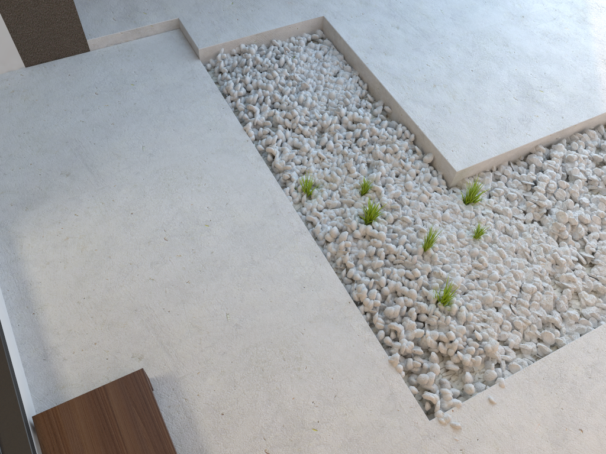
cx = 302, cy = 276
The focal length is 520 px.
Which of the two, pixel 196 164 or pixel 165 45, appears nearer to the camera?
pixel 196 164

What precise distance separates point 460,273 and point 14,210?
1798 millimetres

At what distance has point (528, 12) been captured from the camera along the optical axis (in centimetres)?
289

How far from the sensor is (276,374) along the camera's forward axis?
1.81 metres

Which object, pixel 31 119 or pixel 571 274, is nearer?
pixel 571 274

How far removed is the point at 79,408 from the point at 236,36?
1943 millimetres

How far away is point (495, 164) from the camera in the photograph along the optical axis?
2.38 meters

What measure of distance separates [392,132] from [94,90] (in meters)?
1.42

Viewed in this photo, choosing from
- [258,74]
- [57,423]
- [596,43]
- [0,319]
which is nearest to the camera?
[57,423]

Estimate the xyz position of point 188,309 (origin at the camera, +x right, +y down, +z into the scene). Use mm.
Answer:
(-419, 121, 1914)

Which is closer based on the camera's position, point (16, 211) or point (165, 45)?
point (16, 211)

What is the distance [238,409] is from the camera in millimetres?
1739

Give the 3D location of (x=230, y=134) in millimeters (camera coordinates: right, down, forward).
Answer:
(-329, -644, 2371)

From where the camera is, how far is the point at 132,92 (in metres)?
2.47

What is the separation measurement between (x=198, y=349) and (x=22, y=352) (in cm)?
60

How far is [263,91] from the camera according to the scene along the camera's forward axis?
2.51m

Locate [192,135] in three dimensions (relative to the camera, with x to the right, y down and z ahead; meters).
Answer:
(-0.50, -0.64, 2.35)

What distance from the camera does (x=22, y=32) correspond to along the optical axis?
2378 millimetres

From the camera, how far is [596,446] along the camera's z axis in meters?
1.75

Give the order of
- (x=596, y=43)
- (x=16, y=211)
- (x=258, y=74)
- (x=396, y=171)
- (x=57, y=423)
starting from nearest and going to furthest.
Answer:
(x=57, y=423) → (x=16, y=211) → (x=396, y=171) → (x=258, y=74) → (x=596, y=43)

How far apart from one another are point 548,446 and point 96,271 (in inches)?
67.6

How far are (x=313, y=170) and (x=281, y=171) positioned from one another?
0.46 ft

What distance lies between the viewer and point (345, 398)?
1781 millimetres
